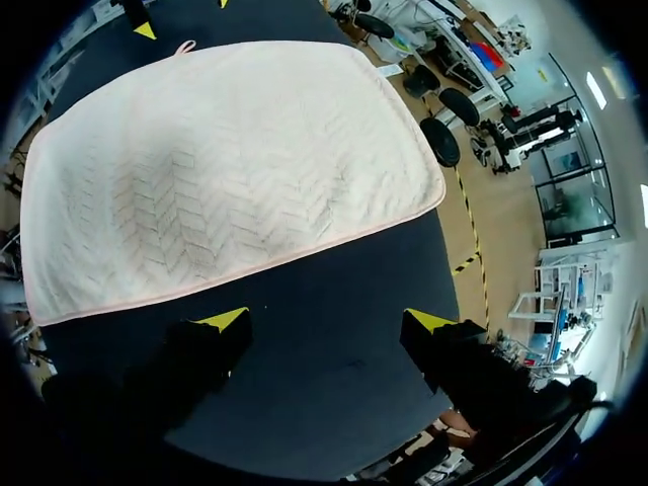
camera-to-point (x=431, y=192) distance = 28 cm.
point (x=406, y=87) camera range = 141 cm.
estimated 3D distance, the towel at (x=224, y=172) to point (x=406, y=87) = 191 cm.
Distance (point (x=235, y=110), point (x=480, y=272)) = 196 cm.
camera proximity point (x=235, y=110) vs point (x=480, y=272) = Point (x=235, y=110).
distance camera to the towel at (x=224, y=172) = 20 cm.
